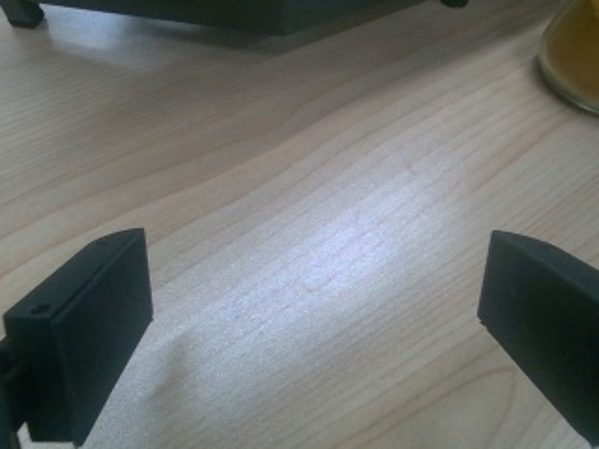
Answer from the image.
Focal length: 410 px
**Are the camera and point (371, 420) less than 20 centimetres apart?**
yes

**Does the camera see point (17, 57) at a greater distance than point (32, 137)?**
yes

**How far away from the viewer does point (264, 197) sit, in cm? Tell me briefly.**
Maybe 17.5 centimetres.

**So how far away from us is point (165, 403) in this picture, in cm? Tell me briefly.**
12.8 centimetres from the camera.

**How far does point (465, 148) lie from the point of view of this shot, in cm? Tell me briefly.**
Around 20.2 centimetres.

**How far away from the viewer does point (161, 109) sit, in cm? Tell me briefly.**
Close to 19.7 centimetres.

